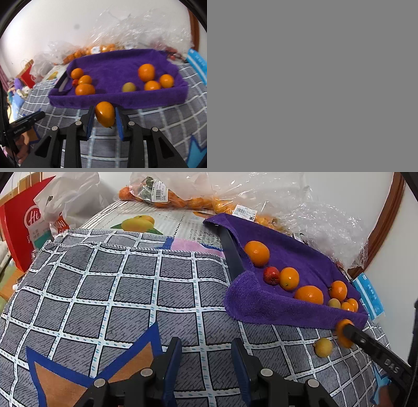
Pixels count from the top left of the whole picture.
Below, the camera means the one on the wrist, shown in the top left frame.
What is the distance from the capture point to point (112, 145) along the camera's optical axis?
10.0 cm

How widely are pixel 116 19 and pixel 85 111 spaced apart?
393mm

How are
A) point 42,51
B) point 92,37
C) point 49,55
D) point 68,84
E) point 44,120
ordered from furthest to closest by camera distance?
point 42,51 → point 92,37 → point 49,55 → point 68,84 → point 44,120

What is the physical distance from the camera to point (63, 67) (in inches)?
14.76

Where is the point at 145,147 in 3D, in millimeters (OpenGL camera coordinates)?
(60, -88, -83)

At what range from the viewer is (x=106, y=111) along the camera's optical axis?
0.104 meters

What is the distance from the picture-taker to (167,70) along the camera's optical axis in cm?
15.8

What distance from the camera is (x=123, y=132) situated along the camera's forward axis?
68 mm

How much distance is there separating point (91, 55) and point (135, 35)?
7.80 inches

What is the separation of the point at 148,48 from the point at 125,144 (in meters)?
0.349

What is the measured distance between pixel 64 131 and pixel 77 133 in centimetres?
1.6

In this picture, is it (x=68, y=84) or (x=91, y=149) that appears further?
(x=68, y=84)

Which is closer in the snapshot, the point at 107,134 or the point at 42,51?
the point at 107,134

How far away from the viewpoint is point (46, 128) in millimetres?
136

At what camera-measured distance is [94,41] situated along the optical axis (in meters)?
0.352

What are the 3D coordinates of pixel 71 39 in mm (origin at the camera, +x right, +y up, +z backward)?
(-220, 319, -414)

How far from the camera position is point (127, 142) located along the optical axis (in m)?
0.098
